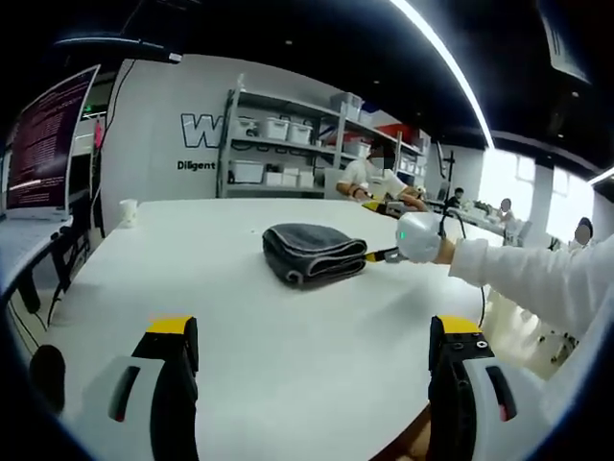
The spot at pixel <177, 123> is how far from the spot at pixel <474, 161>?
A. 11.9 ft
B. 23.3 ft

B

What distance separates the spot at pixel <386, 135> from the spot at pixel <184, 188>?
A. 30.5 ft
B. 11.2 ft
C. 18.4 ft
D. 6.8 ft

B

Between the spot at pixel <253, 71> and the spot at pixel <436, 291>, what's the distance?
A. 10.7 ft
B. 7.4 ft

A

What distance is the spot at pixel <448, 102> from the camera at?
A. 4.8 ft
B. 8.9 ft

B

Guess how far the spot at pixel <474, 161> is from the lens.
A. 5.0 ft
B. 8.5 ft
C. 3.0 ft
D. 14.3 ft

D

What depth would a depth sensor at the camera report for the spot at pixel <177, 123>?
A. 6.3 ft
B. 3.2 ft

A

